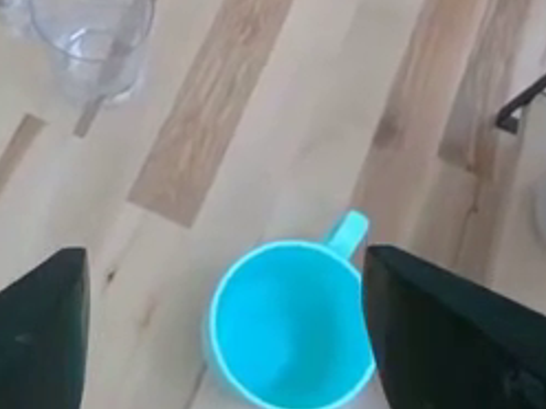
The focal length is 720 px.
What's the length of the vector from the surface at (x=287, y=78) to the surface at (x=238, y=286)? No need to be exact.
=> They're about 0.17 m apart.
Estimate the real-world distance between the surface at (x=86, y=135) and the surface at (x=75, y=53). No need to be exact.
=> Around 0.06 m, point to point.
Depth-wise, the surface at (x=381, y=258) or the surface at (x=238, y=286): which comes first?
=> The surface at (x=381, y=258) is nearer the lens.
